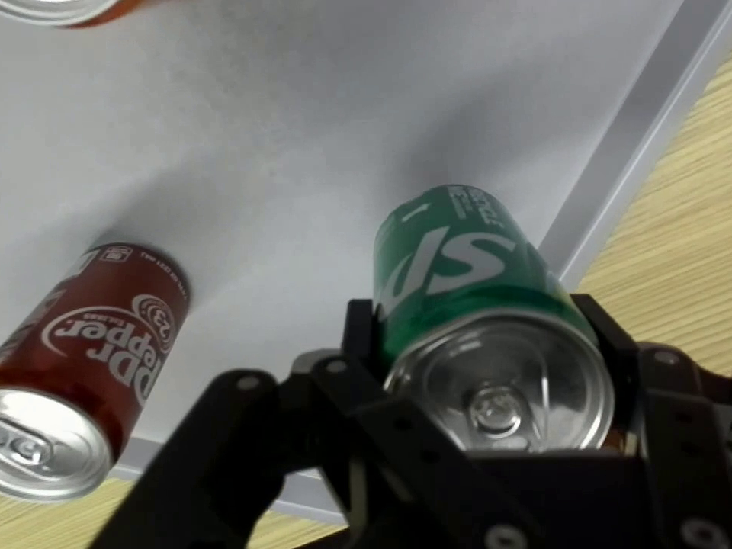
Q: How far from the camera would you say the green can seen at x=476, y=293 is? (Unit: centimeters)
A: 13.3 centimeters.
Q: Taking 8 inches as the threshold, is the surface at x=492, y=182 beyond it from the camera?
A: Yes.
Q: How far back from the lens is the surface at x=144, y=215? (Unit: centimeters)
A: 26.2 centimeters.
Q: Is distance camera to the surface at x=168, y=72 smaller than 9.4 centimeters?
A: No.
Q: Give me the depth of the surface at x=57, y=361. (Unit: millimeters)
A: 191 millimeters.
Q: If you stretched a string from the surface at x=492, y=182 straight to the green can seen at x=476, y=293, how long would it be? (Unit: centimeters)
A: 13.5 centimeters.
